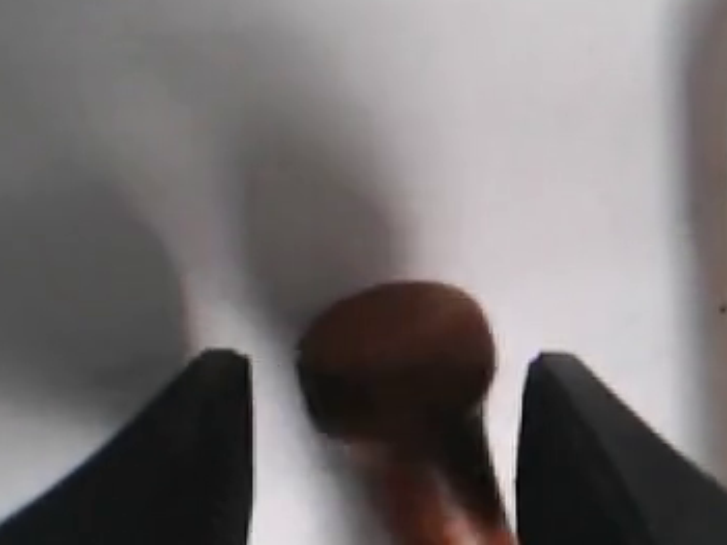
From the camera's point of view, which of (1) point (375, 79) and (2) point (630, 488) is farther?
(1) point (375, 79)

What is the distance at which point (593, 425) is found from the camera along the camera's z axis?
97mm

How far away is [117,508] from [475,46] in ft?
0.264

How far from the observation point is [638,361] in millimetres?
161

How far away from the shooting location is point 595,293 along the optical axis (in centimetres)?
15.5

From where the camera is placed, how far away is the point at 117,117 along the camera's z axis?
0.392 feet

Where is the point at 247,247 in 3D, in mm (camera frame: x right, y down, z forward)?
(-15, -3, 130)

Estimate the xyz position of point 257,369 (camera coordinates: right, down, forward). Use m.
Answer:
(-0.014, 0.013, 0.136)

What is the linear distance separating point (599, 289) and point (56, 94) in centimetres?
8.4

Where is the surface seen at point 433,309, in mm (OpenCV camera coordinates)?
(9, 5, 136)

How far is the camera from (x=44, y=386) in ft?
0.409

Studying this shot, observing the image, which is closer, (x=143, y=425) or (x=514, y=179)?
(x=143, y=425)

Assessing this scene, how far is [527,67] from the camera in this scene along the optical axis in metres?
0.140

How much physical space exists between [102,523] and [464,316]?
0.223 feet

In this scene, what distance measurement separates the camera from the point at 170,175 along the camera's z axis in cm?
12.4

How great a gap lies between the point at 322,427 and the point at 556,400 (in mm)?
40

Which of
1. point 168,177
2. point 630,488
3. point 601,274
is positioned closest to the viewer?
point 630,488

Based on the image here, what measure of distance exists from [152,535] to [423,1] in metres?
0.080

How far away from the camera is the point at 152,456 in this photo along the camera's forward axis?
91mm

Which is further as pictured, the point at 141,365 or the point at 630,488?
the point at 141,365

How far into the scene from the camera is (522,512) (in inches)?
4.70

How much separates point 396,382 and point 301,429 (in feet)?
0.064

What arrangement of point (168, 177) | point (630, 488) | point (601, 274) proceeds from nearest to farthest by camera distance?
point (630, 488)
point (168, 177)
point (601, 274)
